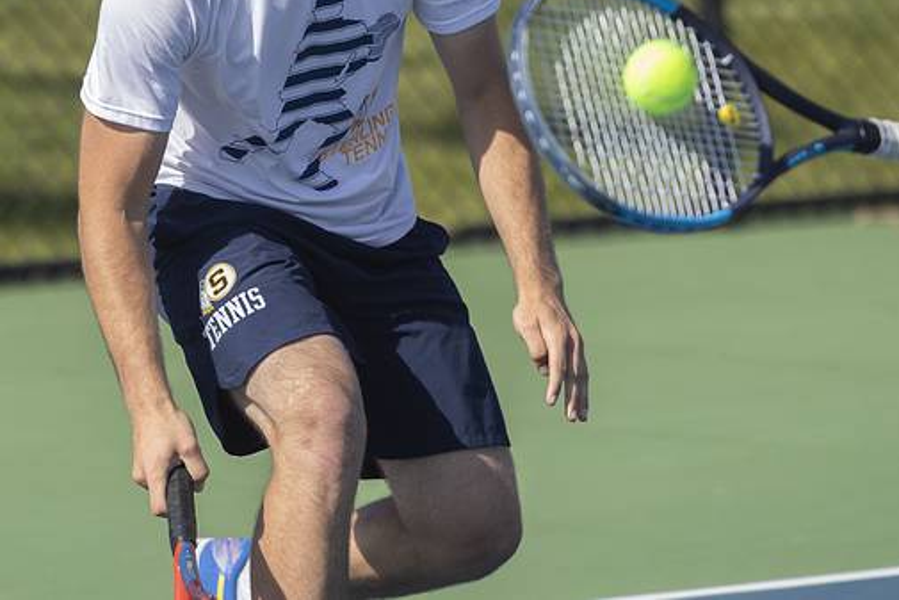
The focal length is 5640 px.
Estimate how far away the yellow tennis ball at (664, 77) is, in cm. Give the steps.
Edge pixels: (659, 38), (659, 117)
True span ≈ 12.9 cm
Span in pixels = 117 - 38 = 79 px
Depth = focal length · true span / span in pixels = 5640 · 12.9 / 79 = 921.0 cm
